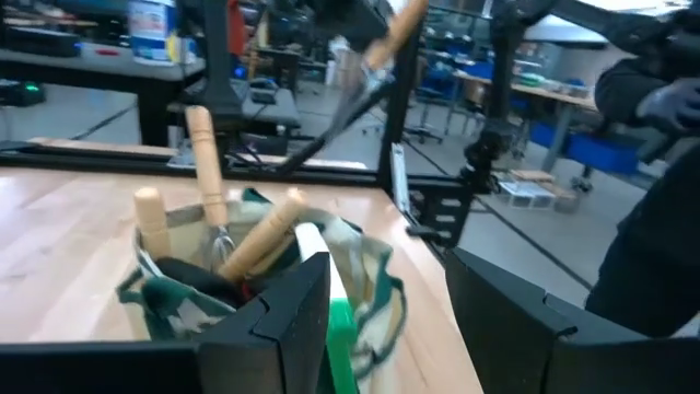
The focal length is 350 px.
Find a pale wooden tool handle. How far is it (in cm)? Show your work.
Location: (151, 222)
Edges: (146, 187), (157, 257)
Apparent span = sqrt((157 - 146)^2 + (257 - 187)^2) = 71 px
True span ≈ 4.8 cm
Distance = focal length * true span / apparent span = 350 * 4.8 / 71 = 23.7 cm
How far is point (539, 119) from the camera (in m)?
4.333
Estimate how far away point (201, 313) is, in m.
0.203
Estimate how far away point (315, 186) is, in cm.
75.7
